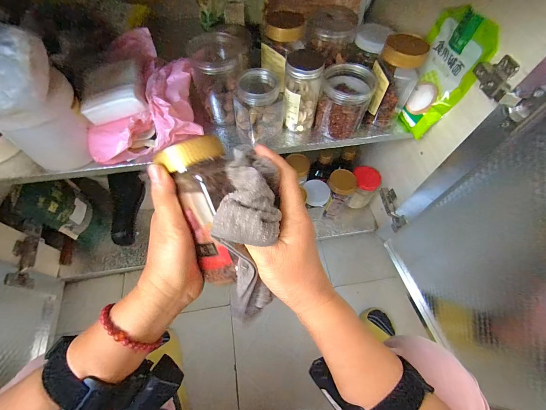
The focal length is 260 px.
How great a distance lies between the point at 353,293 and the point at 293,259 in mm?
626

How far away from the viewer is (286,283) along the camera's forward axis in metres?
0.214

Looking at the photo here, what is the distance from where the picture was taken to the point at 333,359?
0.721ft

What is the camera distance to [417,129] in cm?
47.2

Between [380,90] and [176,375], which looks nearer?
[176,375]

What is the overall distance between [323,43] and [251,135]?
20.7 centimetres

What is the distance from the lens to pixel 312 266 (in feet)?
0.720

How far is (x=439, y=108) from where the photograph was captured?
1.428ft

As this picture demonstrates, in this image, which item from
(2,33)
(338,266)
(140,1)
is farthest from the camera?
(338,266)

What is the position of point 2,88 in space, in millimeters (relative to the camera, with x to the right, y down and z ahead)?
(-280, -120, 267)

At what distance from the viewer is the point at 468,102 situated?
0.396 m

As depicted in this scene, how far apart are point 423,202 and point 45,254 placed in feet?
2.811

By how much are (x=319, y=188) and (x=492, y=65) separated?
37.2 cm

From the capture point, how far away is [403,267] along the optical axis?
2.137ft

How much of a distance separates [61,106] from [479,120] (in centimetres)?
58.9

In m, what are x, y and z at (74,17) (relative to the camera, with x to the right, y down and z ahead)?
(-0.351, -0.330, 0.456)

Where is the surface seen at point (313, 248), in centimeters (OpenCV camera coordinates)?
(3.6, 3.9, 22.8)

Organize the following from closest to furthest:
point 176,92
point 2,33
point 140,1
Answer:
point 2,33 → point 176,92 → point 140,1

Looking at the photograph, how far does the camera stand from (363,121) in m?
0.489

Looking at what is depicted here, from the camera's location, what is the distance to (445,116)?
0.446 meters

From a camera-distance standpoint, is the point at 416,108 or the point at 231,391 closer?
the point at 416,108

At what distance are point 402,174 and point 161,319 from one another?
55.4 cm

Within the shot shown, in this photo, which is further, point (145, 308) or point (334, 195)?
point (334, 195)
